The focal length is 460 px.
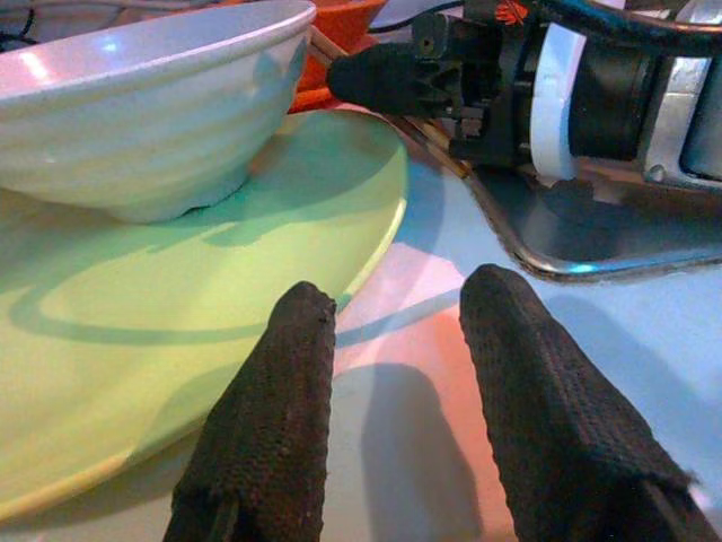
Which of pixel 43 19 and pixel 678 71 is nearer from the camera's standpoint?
pixel 678 71

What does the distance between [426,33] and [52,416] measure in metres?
0.15

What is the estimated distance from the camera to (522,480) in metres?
0.07

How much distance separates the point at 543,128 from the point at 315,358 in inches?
4.29

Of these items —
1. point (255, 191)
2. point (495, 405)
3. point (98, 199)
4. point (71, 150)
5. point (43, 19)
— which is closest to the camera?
point (495, 405)

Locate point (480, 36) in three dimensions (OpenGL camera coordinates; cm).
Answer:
(3.9, 7.8, -15.0)

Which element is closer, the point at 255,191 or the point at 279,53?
the point at 279,53

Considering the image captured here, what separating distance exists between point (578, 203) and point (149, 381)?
0.16m

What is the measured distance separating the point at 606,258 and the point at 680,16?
69 millimetres

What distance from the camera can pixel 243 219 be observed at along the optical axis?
0.611 ft

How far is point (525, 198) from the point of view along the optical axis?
0.584 feet

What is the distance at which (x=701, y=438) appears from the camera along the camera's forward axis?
10.5cm

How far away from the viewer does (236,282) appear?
15.4cm

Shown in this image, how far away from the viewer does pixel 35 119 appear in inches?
4.81

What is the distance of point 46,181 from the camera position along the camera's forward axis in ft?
0.48

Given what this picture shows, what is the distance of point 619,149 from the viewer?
0.447ft

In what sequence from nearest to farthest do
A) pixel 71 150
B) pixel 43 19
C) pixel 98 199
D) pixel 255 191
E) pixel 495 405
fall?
pixel 495 405, pixel 71 150, pixel 98 199, pixel 255 191, pixel 43 19

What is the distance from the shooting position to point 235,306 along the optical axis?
0.473 ft

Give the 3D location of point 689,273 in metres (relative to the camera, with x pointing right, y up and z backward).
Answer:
(0.104, 0.000, -0.143)

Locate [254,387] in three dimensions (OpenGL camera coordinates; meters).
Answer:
(-0.016, -0.017, -0.068)

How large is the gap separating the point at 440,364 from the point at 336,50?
15.5 cm

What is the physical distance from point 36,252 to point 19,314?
0.139 ft
